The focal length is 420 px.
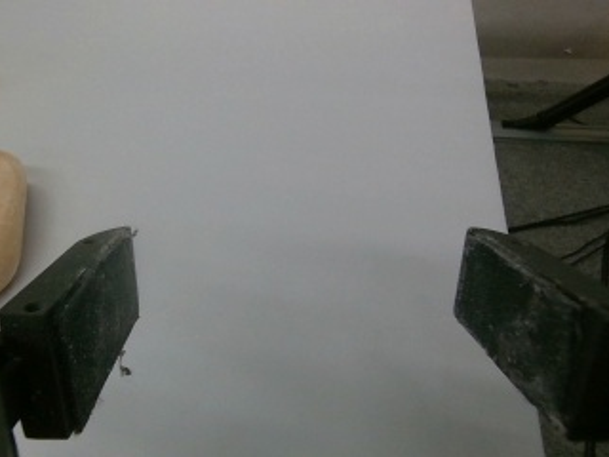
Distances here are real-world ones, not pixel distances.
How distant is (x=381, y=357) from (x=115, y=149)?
0.166 meters

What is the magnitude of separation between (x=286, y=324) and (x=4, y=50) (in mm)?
367

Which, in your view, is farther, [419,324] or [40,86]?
[40,86]

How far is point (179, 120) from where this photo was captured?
0.219m

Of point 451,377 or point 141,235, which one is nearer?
point 451,377

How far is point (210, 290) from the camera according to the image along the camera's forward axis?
0.143m

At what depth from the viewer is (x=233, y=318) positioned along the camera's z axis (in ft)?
0.444

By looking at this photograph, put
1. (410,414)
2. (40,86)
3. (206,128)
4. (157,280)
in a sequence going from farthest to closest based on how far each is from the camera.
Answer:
(40,86), (206,128), (157,280), (410,414)

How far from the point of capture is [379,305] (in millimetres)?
137

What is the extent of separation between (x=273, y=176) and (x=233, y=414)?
0.102m

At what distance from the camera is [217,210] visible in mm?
170

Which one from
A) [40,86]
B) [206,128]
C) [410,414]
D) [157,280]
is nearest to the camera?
[410,414]

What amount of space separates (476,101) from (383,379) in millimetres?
153

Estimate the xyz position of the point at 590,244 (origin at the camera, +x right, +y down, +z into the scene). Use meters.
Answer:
(0.598, 0.034, 0.927)

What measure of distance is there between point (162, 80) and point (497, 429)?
24.7 cm

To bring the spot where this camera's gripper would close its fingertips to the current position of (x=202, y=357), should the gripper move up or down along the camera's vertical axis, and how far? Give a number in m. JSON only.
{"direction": "down", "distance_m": 0.034}

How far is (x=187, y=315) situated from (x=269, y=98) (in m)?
0.138

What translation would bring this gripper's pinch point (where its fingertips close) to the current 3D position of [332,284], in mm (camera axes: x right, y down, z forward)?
(11, 13, 31)

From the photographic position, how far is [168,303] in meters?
0.140

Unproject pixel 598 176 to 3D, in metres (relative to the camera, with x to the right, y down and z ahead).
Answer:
(0.698, -0.125, 1.055)

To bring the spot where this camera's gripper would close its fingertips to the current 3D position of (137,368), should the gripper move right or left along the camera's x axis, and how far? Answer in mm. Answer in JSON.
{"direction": "left", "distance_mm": 50}

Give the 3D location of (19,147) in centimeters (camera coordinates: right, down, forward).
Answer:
(-16.0, -4.6, 21.6)

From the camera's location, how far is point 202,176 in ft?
0.609

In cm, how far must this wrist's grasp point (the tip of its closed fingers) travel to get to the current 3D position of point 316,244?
4.3

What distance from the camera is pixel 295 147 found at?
0.641 feet

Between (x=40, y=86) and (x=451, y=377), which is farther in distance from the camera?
(x=40, y=86)

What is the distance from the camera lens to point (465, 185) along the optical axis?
174 mm
